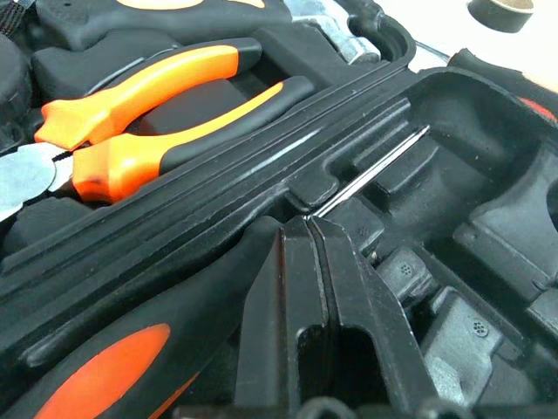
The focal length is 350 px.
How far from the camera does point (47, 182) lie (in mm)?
96

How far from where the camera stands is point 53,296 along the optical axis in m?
0.079

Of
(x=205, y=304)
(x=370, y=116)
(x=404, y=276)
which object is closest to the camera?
(x=205, y=304)

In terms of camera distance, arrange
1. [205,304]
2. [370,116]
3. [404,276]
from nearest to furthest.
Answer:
[205,304]
[404,276]
[370,116]

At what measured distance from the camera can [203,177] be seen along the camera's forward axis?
10.4cm

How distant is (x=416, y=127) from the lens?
154 mm

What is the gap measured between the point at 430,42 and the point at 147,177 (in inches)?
8.49

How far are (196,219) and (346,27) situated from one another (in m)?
0.139

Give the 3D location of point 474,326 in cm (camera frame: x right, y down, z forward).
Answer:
(5.8, 3.5, 10.1)

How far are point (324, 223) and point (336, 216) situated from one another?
0.021m

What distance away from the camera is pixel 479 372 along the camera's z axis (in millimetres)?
94

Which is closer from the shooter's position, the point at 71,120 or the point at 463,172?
the point at 71,120

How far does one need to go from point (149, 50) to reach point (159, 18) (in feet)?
0.064

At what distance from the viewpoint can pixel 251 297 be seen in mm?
68

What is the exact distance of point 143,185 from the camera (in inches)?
3.97

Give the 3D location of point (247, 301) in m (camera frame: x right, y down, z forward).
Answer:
(-0.006, 0.018, 0.067)

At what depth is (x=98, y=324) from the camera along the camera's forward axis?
0.274ft

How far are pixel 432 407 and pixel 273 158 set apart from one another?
0.275 feet

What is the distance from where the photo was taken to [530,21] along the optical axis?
0.283 metres

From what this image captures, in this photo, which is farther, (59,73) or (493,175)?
(493,175)

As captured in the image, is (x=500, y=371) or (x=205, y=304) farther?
(x=500, y=371)

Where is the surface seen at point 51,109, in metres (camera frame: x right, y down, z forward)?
(-0.073, -0.032, 0.109)

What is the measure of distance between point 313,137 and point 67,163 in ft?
0.262
